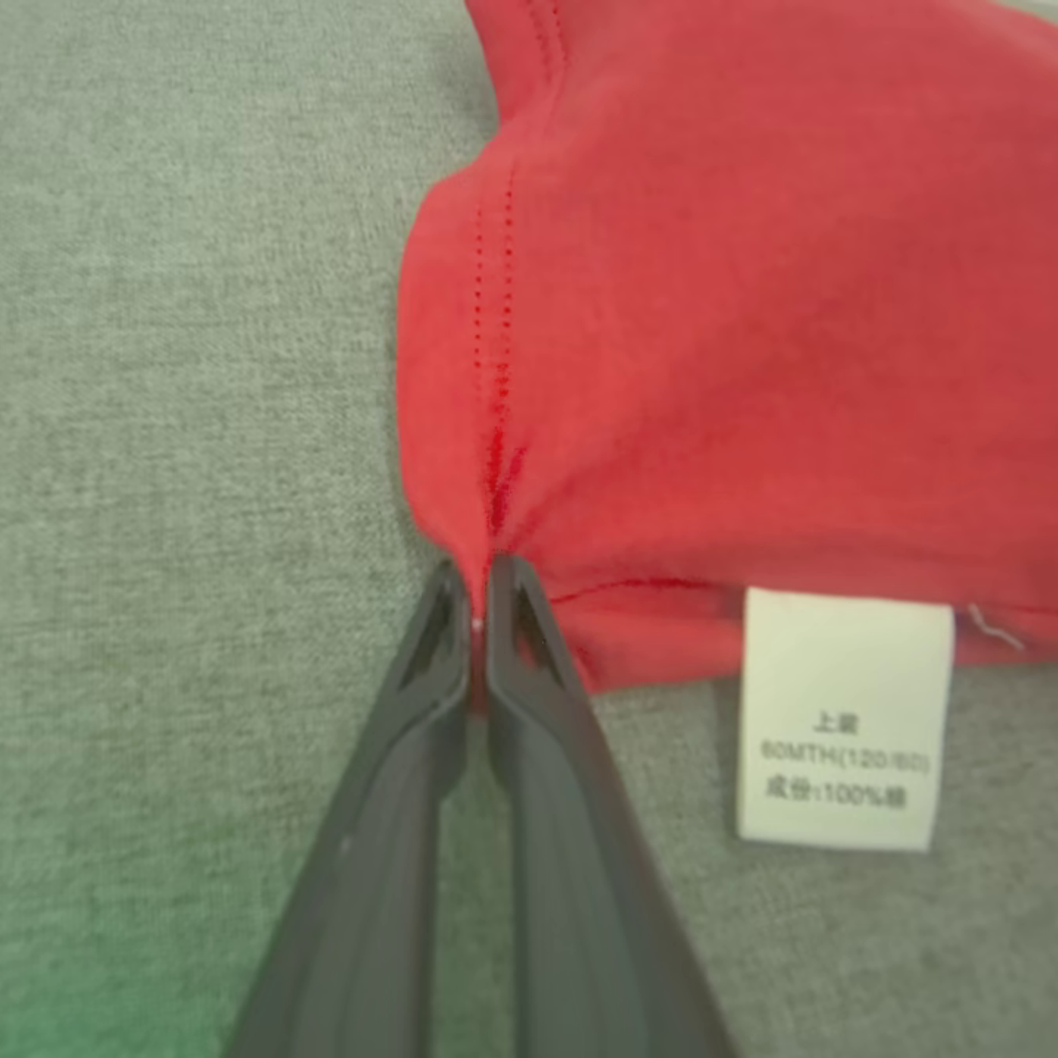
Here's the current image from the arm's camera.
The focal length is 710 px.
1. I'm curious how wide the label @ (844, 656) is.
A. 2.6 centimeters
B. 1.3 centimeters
A. 2.6 centimeters
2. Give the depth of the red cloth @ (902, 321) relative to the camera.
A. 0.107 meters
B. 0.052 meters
A. 0.107 meters
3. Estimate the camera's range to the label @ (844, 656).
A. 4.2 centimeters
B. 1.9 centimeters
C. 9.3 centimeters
C. 9.3 centimeters
